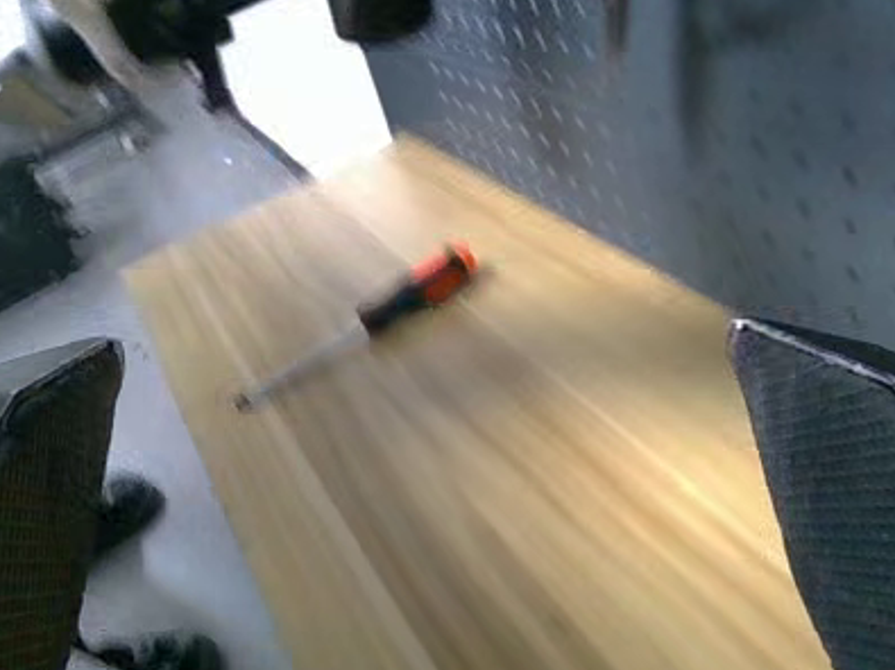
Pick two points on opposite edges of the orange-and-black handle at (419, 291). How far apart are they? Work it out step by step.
True size ≈ 8.8 cm
Edges: (364, 327), (474, 256)
Apparent size = √((474 - 364)² + (327 - 256)²) = 131 px
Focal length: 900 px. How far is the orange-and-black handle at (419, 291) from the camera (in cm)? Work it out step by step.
Distance = focal length × true size / apparent size = 900 × 8.8 / 131 = 60.5 cm
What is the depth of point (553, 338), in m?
0.499
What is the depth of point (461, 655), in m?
0.348
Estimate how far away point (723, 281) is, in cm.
45.9
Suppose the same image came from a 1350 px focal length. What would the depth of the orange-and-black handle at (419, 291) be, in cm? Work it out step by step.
Distance = focal length × true size / apparent size = 1350 × 8.8 / 131 = 90.7 cm
